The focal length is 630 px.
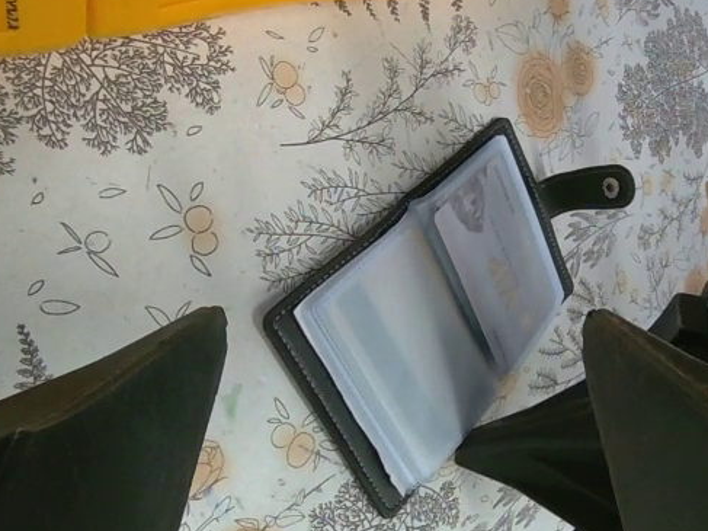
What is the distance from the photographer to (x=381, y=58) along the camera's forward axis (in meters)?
0.251

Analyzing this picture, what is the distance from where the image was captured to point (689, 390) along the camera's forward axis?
0.297 ft

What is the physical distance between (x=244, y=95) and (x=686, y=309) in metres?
0.170

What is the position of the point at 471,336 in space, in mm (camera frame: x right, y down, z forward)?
(52, 31, 270)

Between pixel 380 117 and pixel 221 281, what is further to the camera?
pixel 380 117

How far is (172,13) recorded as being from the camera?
0.169 metres

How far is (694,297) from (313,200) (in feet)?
0.467

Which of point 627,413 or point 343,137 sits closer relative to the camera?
point 627,413

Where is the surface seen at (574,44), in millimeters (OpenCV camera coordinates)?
(123, -123, 333)

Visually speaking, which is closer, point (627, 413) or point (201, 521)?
point (627, 413)

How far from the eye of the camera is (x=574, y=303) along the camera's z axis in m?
0.338

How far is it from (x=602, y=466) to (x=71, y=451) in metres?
0.207

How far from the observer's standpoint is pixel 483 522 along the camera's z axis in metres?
0.296

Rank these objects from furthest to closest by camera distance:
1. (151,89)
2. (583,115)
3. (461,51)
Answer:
(583,115), (461,51), (151,89)

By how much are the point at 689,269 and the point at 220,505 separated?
1.189 ft

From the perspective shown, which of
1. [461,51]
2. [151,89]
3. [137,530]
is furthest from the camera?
[461,51]

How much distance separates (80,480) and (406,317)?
0.170m

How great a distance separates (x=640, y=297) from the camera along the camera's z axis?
384 millimetres

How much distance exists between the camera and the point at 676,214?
412mm

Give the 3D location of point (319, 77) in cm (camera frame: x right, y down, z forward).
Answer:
(-1.3, -7.0, 23.3)

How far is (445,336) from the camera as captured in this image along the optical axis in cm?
26.1

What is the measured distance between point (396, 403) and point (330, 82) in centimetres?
12.7

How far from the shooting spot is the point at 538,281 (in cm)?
29.9
